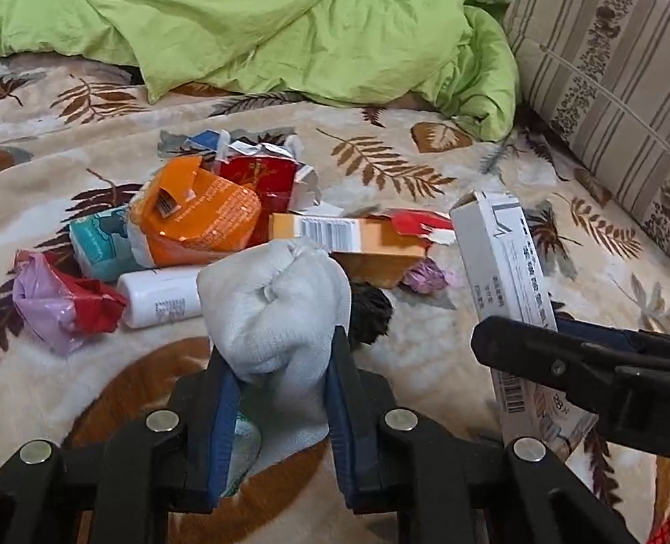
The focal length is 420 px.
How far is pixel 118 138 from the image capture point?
34.9 centimetres

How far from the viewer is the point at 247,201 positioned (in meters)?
0.231

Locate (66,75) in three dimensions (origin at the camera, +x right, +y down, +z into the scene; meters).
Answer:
(-0.346, -0.252, 0.424)

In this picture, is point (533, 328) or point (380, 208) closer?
point (533, 328)

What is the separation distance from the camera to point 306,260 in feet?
0.359

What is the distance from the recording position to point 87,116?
379 millimetres

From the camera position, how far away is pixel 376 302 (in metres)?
0.256

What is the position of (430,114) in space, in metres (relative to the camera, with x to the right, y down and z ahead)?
(0.175, -0.274, 0.702)

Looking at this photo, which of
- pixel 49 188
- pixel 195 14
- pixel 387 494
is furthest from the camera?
pixel 195 14

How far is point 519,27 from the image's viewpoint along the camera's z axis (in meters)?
0.664

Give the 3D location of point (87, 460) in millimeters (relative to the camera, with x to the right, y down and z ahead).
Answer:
(-46, 39, 67)

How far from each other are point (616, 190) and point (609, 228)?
0.139 metres

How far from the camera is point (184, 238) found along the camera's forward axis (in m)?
0.199

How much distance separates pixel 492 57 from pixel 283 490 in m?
0.766

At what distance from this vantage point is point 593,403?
0.100m

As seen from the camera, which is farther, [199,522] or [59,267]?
[59,267]

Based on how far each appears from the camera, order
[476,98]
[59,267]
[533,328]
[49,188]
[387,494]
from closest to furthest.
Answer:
[387,494] → [533,328] → [59,267] → [49,188] → [476,98]

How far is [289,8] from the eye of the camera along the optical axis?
525mm

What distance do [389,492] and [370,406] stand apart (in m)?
0.022

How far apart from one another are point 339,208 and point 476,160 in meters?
0.299

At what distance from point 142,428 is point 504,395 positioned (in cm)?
13.7

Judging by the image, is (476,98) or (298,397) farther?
(476,98)

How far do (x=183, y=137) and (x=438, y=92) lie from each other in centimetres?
53.0
